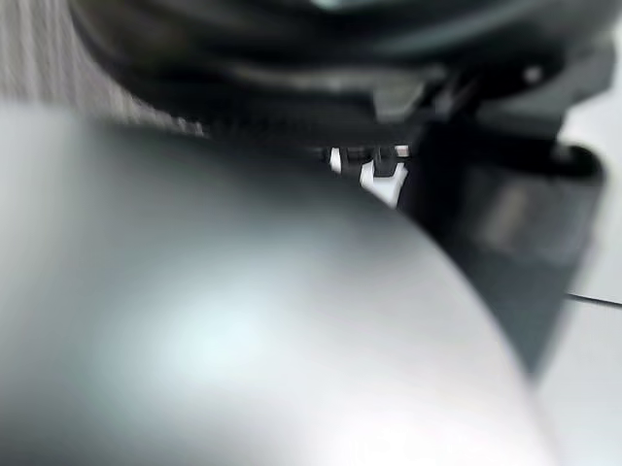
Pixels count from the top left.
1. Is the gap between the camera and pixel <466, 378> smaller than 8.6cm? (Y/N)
Y
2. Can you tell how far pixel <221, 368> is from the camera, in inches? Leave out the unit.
2.0
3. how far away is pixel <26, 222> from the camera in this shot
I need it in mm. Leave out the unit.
79
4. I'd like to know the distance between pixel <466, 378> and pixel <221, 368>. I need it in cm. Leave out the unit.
3.9
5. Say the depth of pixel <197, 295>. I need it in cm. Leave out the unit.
3.9
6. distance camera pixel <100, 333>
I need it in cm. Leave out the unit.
7.5
